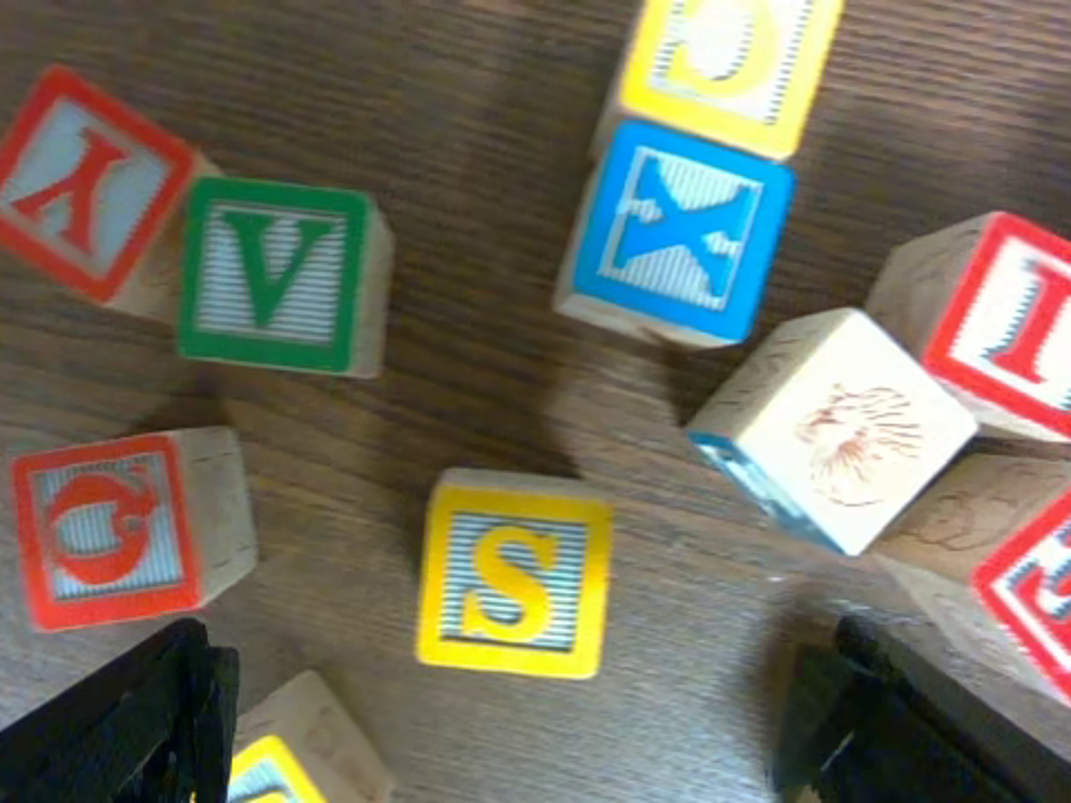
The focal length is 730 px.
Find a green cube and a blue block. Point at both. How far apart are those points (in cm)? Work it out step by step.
Green cube: at (286, 242), depth ≈ 12.0 cm
Blue block: at (683, 224), depth ≈ 12.0 cm
Gap across the image ≈ 6.6 cm
Depth gap = 12.0 - 12.0 = 0.0 cm
Distance = sqrt(gap across the image^2 + depth gap^2) = sqrt(6.6^2 + 0.0^2) = 6.6 cm
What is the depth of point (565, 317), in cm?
15.1
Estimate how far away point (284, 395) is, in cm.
15.2
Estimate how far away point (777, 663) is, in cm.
15.1
